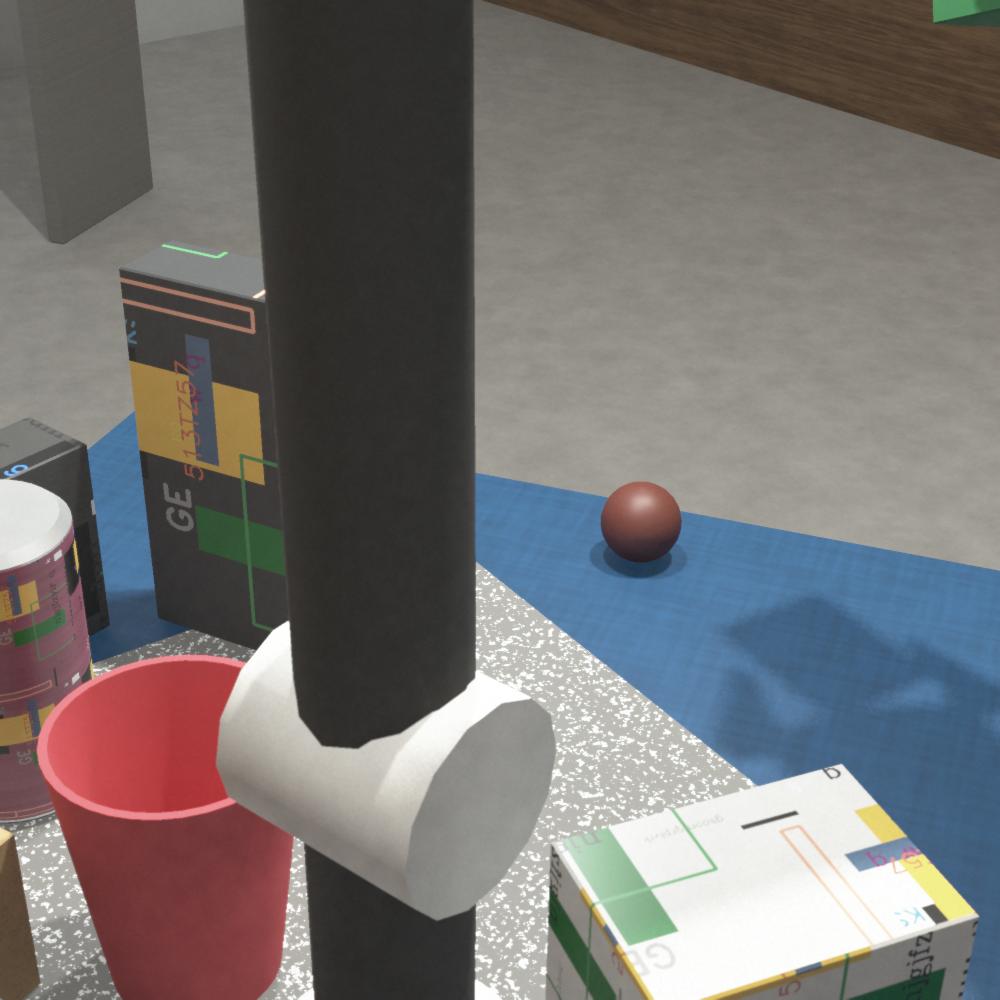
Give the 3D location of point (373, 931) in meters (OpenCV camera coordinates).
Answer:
(-0.035, 0.118, 0.457)

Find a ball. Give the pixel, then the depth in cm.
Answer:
(641,521), 80.3 cm

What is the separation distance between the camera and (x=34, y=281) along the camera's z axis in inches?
111.88

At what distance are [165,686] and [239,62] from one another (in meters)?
3.634

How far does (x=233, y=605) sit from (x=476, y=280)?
2.159 metres

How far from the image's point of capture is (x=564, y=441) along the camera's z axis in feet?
7.762

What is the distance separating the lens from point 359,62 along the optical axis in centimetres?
33.6

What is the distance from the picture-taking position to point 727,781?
0.682 meters

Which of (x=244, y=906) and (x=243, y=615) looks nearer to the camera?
(x=244, y=906)

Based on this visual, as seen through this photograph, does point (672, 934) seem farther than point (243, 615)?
No

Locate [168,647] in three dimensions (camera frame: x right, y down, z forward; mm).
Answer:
(-150, 67, 758)

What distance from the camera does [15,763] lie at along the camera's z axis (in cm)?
63.7

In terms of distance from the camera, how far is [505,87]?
3848mm

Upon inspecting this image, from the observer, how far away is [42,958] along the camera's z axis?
59.4 cm

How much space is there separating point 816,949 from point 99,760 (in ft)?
0.932

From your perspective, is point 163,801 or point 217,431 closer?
point 163,801

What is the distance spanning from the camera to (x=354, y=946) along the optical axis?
1.518 ft

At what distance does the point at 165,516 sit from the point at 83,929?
202 mm
